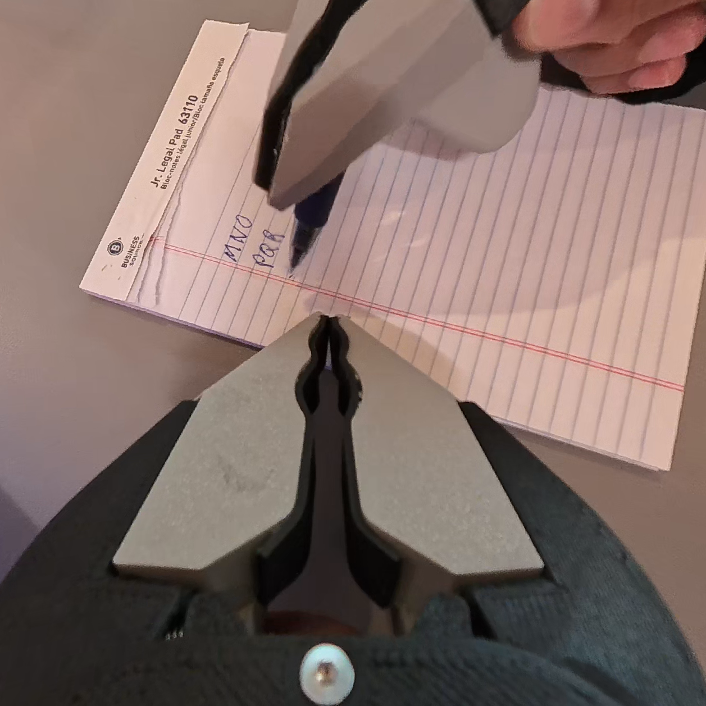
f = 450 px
Operator: Are the camera and the surface at column 245, row 42 separated by more than 3.4 inches?
Robot: yes
Operator: Which is nearest the camera out of the surface at column 296, row 475 and the surface at column 672, row 292?
Robot: surface at column 296, row 475
Operator: Which of the surface at column 62, row 400 and the surface at column 426, row 695 is at the front, depth-wise?
Robot: surface at column 426, row 695
Operator: Can you tell how far the surface at column 559, row 101 is from the camera (inches)?
Robot: 6.8
Operator: What is the direct line distance between the surface at column 672, row 292 and the surface at column 426, row 695 (inches)?
Robot: 6.0
Operator: distance from the surface at column 221, row 304 to the surface at column 62, row 400 (inches)?
Robot: 2.6
Operator: how far away is the surface at column 221, row 304 from the camera in this shot
I need it in inches.
Robot: 6.4
Operator: Based on this photo, what's the distance between the surface at column 559, row 101 and the surface at column 296, row 475 (inches)?
Robot: 6.8
